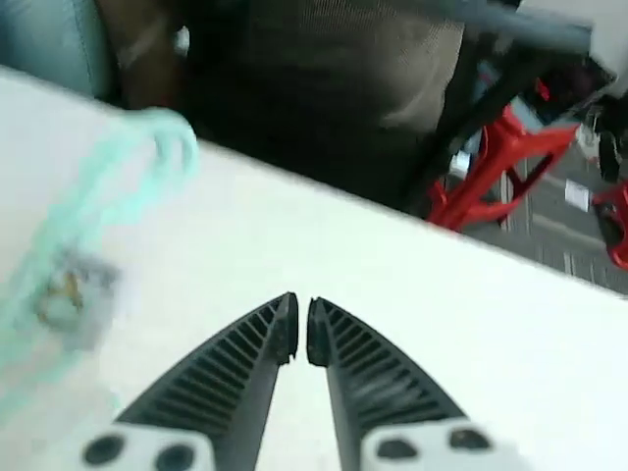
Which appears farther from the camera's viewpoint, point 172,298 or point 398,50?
point 398,50

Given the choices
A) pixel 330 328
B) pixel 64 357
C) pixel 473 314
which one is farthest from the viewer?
pixel 473 314

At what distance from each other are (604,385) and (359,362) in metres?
0.443

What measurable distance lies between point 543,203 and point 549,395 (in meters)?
1.357

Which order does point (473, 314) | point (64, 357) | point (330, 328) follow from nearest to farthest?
1. point (330, 328)
2. point (64, 357)
3. point (473, 314)

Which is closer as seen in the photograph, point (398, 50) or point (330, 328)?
point (330, 328)

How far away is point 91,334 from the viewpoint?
0.319 metres

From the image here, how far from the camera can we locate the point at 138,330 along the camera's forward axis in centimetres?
32.9

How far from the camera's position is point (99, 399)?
0.302 m

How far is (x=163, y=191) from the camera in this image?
0.388m

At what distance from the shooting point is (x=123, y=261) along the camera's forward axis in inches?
13.77

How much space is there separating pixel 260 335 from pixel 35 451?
0.260m

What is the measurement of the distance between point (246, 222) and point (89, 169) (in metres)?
0.140

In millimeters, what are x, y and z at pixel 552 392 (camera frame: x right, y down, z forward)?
(211, 144, 408)

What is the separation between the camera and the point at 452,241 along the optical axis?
1.467 feet

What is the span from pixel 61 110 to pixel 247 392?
408 millimetres

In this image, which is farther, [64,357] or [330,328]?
[64,357]

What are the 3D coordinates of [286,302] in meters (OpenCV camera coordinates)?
(-0.011, 0.020, 0.132)

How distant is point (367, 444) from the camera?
0.075 meters

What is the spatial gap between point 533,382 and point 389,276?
0.164 m

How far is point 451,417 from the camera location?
0.269 feet

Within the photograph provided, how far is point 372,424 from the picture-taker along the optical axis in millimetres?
83

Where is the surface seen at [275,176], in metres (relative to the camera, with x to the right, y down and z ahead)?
(-0.046, -0.058, 0.426)
